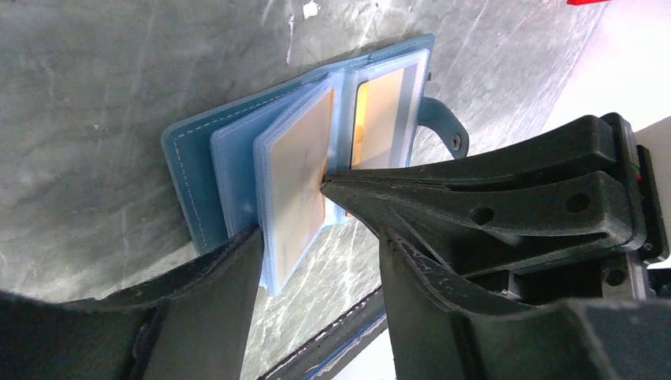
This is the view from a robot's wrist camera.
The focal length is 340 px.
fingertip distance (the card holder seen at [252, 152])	4.8 cm
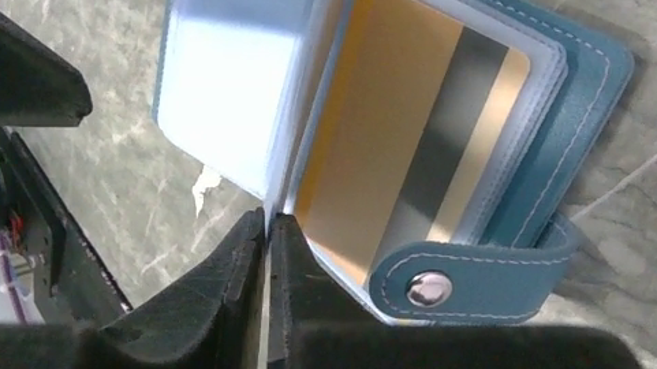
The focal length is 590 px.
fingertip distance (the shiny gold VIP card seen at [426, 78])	5.5 cm
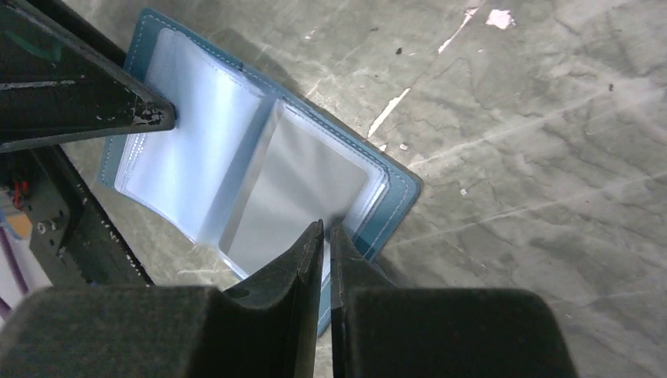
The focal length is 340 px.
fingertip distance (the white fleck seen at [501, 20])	10.2 cm
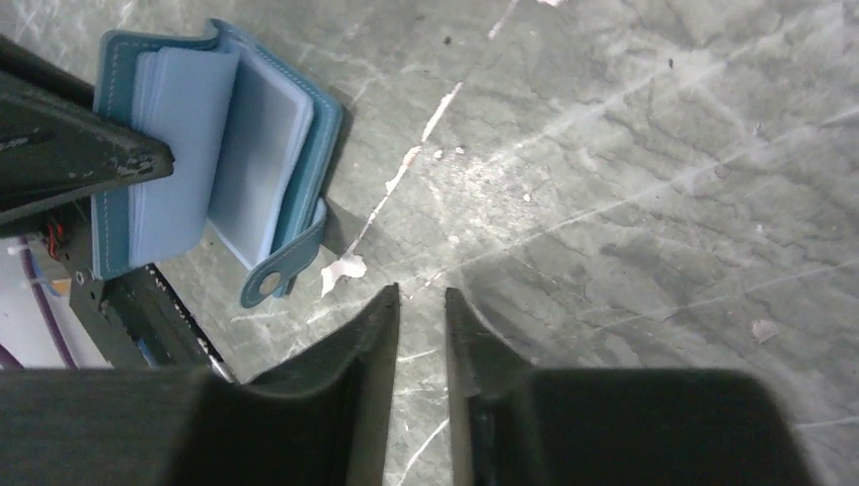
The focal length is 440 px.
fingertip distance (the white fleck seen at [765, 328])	10.0 cm
